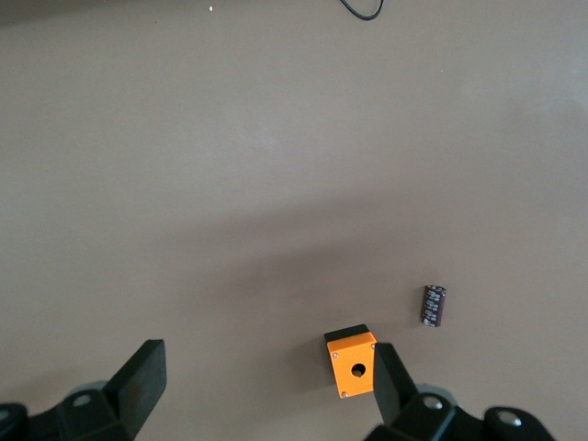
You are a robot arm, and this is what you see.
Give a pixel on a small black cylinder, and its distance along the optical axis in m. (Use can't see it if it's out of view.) (434, 306), 0.566 m
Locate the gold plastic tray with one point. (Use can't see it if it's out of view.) can't see it
